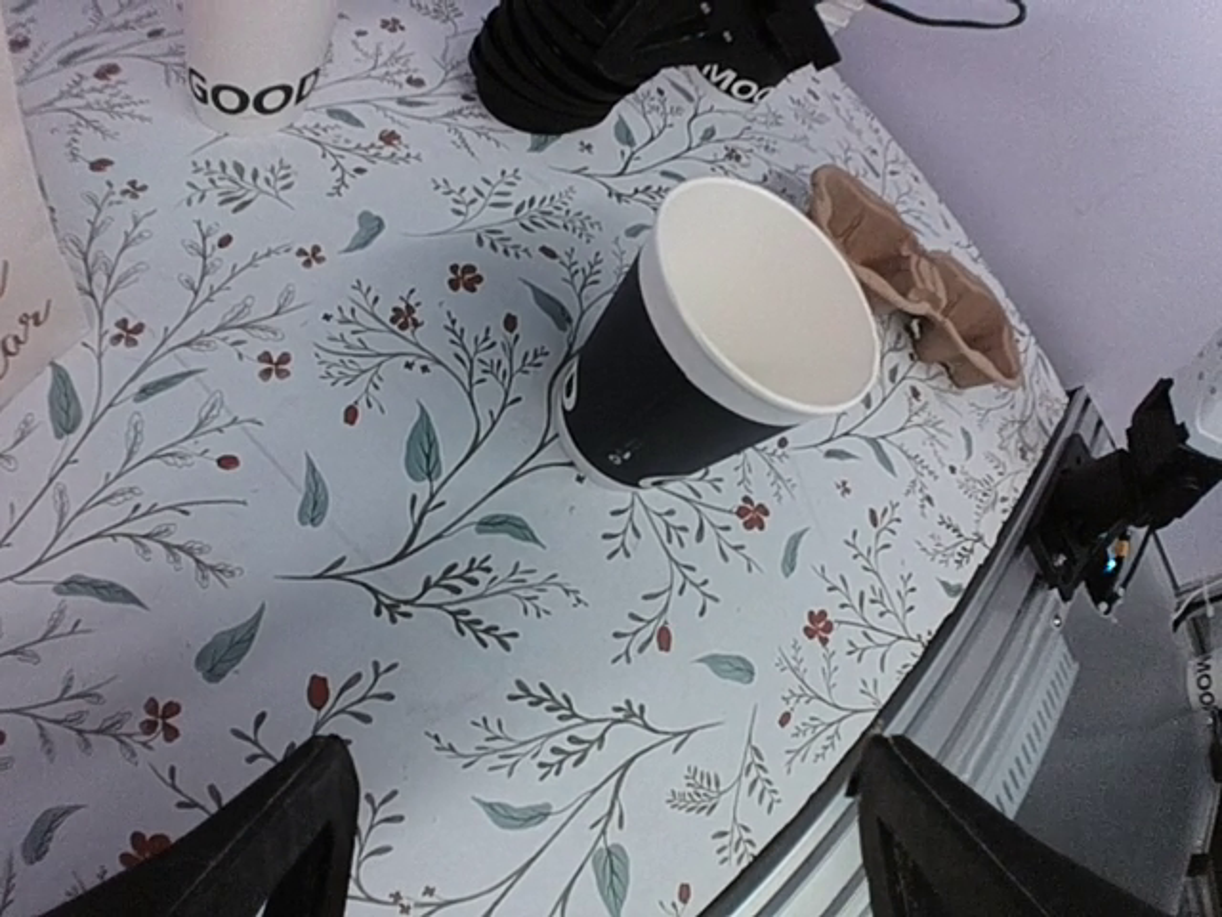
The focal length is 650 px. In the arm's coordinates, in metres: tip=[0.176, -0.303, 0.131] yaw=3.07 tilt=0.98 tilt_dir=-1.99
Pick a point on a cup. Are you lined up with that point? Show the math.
Cup: at (736, 335)
Spot straight below the gripper: (434, 752)
Error right in the picture ≈ 0.086 m
Error up in the picture ≈ 0.151 m
Picture right, in the arm's axes = (cos(yaw), sin(yaw)) = (cos(3.07), sin(3.07)) = (-0.997, 0.072)
Picture up, in the arm's axes = (-sin(yaw), cos(yaw)) = (-0.072, -0.997)
Move = error right · picture right + error up · picture up = 0.086 · (-0.997, 0.072) + 0.151 · (-0.072, -0.997) = (-0.097, -0.144) m
New position = tip + move = (0.176, -0.303) + (-0.097, -0.144) = (0.079, -0.447) m
Length of the move = √((-0.097)² + (-0.144)²) = 0.174 m
Lined up (within 0.02 m)? 0.174 ≥ 0.02, so no
